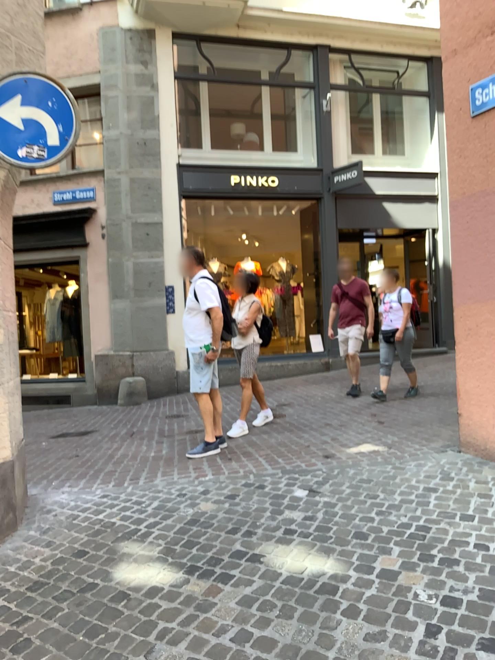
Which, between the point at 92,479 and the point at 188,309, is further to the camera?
the point at 188,309

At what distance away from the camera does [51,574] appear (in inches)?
109

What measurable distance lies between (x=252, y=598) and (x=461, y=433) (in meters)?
2.27

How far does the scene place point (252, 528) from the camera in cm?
306

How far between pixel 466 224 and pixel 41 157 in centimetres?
284

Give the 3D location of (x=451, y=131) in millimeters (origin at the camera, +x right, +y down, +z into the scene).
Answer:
(1420, -1377, 3879)

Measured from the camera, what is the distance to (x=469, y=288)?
12.7 feet

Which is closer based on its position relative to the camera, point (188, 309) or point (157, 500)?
point (157, 500)

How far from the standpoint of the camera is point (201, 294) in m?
4.72

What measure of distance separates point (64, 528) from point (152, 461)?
122cm

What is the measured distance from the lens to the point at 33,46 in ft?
12.4

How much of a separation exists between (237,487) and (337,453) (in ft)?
3.07

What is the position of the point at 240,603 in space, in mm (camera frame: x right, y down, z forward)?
(-38, 1193, 2400)

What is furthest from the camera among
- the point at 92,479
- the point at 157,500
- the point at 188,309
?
the point at 188,309

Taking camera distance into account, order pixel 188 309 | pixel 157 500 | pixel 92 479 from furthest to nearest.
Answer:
1. pixel 188 309
2. pixel 92 479
3. pixel 157 500

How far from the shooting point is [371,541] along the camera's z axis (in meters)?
2.79

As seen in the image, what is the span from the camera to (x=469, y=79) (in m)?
3.78

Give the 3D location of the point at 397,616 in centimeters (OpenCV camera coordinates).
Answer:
(59, 115, 220)

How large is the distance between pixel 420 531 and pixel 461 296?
1.78 meters

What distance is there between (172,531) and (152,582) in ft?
1.65

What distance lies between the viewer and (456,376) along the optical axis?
160 inches

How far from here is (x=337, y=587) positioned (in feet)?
7.97
